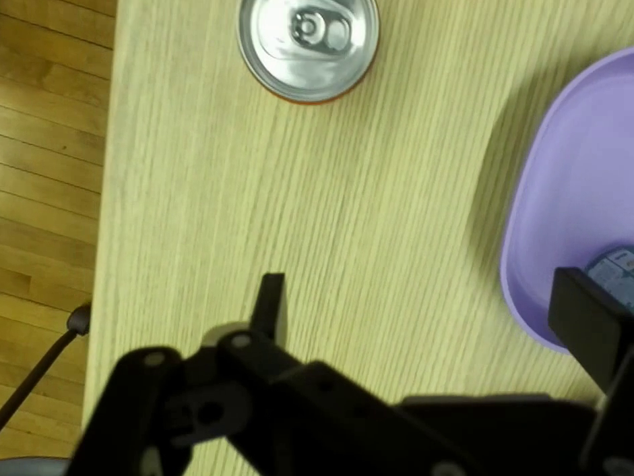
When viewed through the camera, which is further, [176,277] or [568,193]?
[176,277]

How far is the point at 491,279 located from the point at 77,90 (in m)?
0.97

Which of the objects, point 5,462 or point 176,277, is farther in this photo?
point 5,462

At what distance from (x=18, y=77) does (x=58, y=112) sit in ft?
0.33

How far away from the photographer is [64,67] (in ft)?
3.28

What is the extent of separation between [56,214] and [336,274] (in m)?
0.96

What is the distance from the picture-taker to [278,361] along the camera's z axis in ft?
0.34

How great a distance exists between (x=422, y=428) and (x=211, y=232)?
0.26m

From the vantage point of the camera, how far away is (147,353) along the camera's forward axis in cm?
11.0

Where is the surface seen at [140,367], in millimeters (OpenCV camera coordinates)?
(-37, 27, 104)

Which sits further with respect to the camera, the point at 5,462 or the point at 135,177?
the point at 5,462

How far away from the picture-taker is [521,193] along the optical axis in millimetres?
273

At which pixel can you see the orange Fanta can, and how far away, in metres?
(308, 47), 0.189 metres

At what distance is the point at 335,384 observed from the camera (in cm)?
9.0

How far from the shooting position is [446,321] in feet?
1.08

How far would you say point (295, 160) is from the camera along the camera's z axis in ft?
1.00

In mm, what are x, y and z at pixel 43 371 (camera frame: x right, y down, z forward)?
(-525, 255, 957)

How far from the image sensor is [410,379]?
1.123 feet
